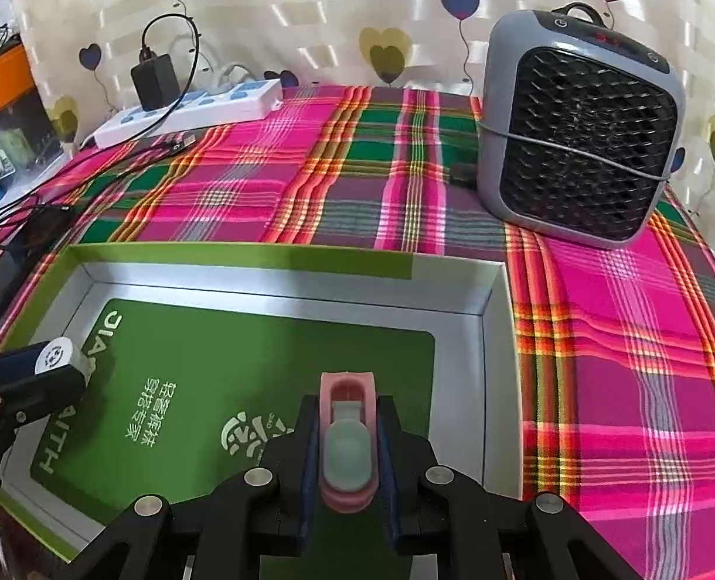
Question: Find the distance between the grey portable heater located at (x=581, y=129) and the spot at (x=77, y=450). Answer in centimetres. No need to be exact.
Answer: 29

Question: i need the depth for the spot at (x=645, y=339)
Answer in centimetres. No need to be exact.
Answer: 15

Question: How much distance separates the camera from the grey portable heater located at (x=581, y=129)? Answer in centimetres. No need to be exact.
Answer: 14

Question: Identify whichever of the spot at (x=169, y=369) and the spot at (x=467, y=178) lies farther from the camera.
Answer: spot at (x=467, y=178)

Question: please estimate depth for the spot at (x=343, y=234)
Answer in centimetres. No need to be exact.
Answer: 21

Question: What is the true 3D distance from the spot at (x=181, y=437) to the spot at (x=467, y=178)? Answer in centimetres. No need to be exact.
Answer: 23

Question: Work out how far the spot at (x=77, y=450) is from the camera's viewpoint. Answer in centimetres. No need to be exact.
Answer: 12

